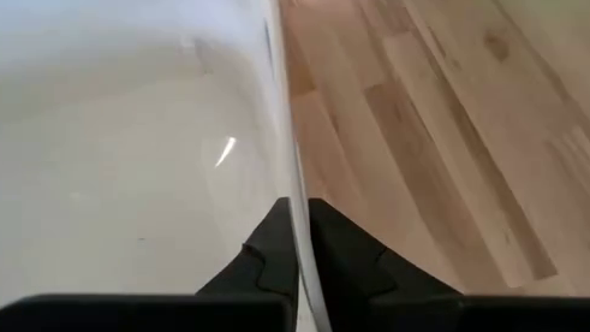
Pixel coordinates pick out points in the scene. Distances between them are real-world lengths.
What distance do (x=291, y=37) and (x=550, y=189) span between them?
1.043ft

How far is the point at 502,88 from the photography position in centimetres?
41.5

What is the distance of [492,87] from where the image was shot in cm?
41.7

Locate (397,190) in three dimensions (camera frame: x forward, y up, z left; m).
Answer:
(0.395, -0.024, -0.101)

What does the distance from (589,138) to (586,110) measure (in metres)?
0.031

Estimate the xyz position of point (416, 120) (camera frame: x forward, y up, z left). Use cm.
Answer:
(41.6, 4.8, -12.7)

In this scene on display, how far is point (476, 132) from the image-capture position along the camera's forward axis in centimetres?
40.3

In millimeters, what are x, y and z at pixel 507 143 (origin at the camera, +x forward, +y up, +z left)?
(395, 22, -211)

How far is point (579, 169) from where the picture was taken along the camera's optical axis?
379mm

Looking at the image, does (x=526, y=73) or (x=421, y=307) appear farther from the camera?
(x=526, y=73)

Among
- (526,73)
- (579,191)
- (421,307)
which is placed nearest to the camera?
(421,307)

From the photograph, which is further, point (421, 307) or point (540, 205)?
point (540, 205)

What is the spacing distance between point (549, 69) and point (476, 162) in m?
0.134

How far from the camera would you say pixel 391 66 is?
441mm

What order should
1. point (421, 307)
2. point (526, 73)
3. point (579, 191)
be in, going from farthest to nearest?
point (526, 73)
point (579, 191)
point (421, 307)

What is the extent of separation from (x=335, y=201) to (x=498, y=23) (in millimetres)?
274

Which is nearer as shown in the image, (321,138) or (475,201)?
(475,201)

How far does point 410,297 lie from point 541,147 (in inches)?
15.79

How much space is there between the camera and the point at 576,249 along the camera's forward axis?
1.173 ft

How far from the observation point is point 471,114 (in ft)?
1.346

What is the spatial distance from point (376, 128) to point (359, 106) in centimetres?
3.2

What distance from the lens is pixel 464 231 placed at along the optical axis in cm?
37.4

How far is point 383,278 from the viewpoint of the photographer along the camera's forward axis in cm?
6.5
